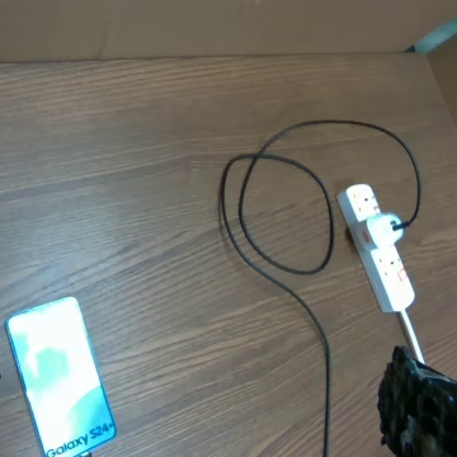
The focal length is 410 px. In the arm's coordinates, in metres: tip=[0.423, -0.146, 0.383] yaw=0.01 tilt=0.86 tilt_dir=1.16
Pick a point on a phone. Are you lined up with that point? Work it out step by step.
Phone: at (71, 414)
Spot straight below the gripper: (33, 361)
Offset right in the image ≈ 0.043 m
Offset up in the image ≈ -0.053 m
Image right, in the arm's axes = (cos(yaw), sin(yaw)) = (cos(0.01), sin(0.01)) = (1.000, 0.010)
Image up, in the arm's axes = (-sin(yaw), cos(yaw)) = (-0.010, 1.000)
Move = offset right × image right + offset up × image up = 0.043 × (1.000, 0.010) + (-0.053) × (-0.010, 1.000) = (0.044, -0.053) m
New position = tip + move = (0.423, -0.146) + (0.044, -0.053) = (0.467, -0.199) m
Length of the move = √(0.044² + (-0.053)²) = 0.069 m
Lined up (within 0.02 m)? 0.069 ≥ 0.02, so no
